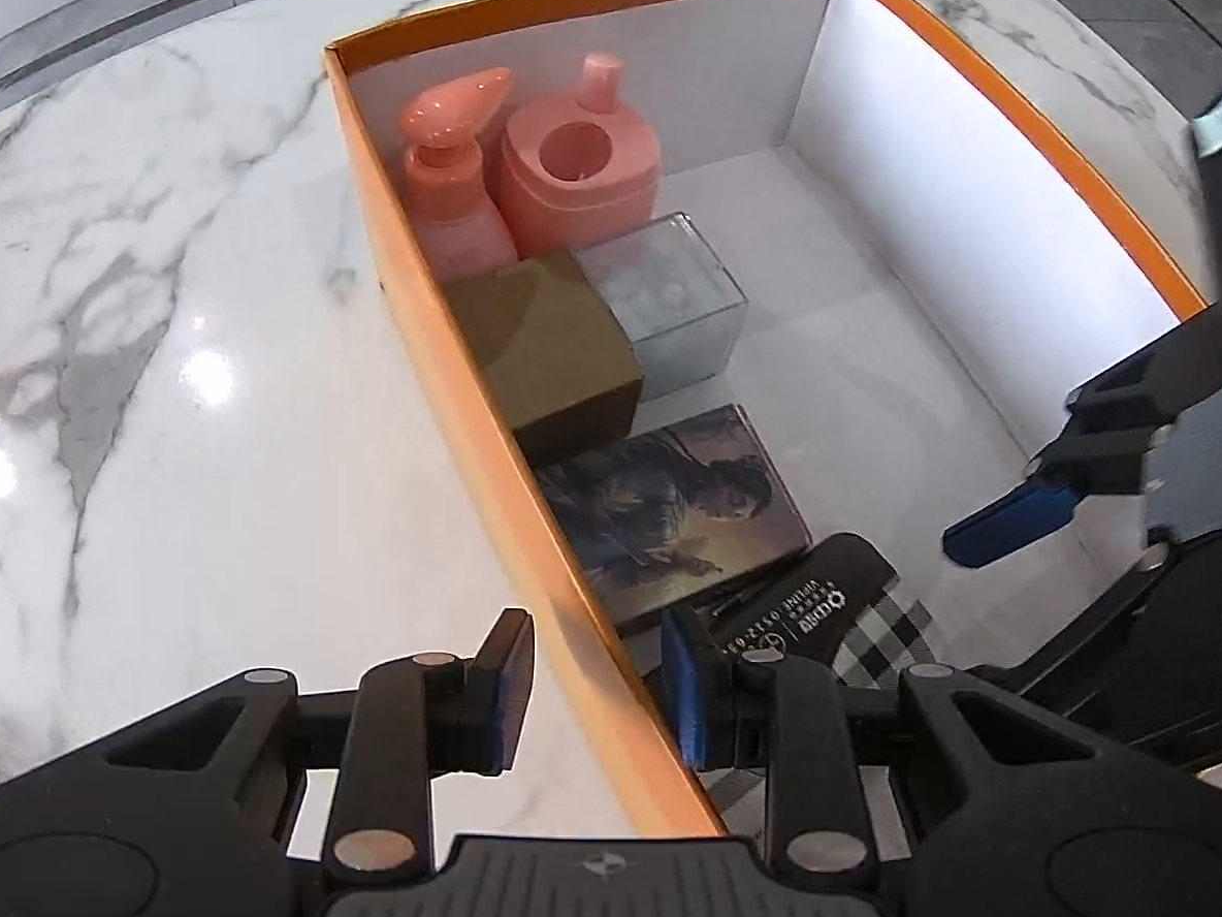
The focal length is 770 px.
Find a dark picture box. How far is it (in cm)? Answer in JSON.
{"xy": [682, 506], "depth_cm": 24.6}
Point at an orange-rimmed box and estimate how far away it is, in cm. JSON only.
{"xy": [477, 400], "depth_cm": 15.8}
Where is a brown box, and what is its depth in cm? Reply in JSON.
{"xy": [549, 353], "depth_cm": 24.2}
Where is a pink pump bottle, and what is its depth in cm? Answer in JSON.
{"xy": [450, 188], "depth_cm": 22.9}
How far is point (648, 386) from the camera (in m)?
0.28
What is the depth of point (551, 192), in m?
0.24
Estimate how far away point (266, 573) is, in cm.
25.2
